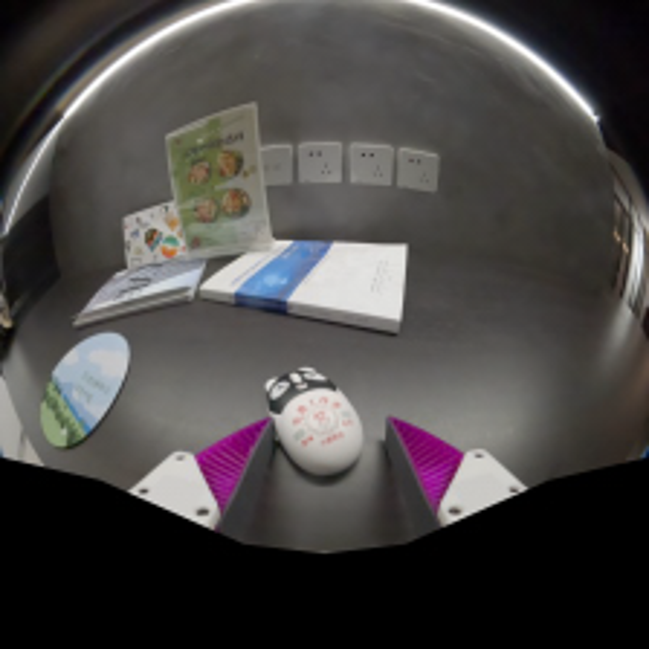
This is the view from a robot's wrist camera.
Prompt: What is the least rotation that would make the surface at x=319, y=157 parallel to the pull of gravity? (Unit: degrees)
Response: 1

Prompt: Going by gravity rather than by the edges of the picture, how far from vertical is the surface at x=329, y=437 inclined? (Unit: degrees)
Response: 65

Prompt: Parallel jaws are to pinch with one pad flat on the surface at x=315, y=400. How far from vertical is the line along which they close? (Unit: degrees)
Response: 2

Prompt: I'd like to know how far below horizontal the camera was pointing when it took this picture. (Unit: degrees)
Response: 36

